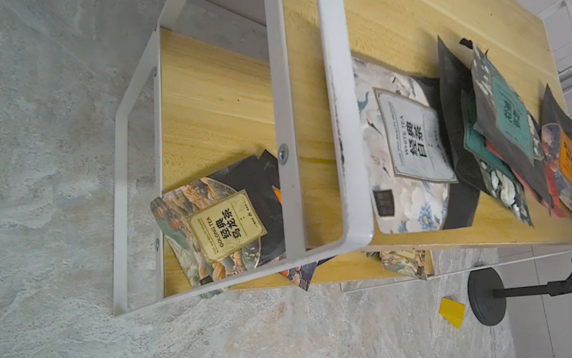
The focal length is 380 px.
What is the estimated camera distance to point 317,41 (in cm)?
16.1

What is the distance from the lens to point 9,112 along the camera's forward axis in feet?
1.343

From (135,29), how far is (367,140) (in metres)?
0.432

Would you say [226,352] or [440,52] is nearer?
[440,52]

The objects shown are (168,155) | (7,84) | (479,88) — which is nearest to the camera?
(479,88)

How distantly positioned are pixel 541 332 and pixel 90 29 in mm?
899

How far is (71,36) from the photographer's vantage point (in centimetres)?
45.9

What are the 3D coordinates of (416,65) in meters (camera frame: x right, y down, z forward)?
(0.068, -0.055, 0.191)

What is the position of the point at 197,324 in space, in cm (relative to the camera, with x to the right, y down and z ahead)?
(-9.1, 14.8, 42.8)

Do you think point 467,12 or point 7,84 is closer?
point 467,12

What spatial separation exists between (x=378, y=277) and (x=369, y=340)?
0.696 feet

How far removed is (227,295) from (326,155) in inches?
13.51

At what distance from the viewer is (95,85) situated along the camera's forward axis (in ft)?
1.491

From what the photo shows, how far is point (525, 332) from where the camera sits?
0.730m

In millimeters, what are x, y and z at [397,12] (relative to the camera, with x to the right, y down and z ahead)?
(59, -80, 195)

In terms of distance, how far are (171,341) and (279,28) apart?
0.350m

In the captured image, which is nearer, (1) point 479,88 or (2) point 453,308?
(1) point 479,88

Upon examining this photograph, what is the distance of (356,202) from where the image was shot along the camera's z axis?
0.375 ft

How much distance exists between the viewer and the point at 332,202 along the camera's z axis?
0.461ft

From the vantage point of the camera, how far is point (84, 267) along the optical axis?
0.397 m

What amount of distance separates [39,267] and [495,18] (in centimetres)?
42.8

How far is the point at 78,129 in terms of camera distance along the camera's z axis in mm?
433

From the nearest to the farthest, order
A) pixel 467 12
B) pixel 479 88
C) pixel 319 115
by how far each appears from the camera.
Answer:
pixel 319 115 < pixel 479 88 < pixel 467 12
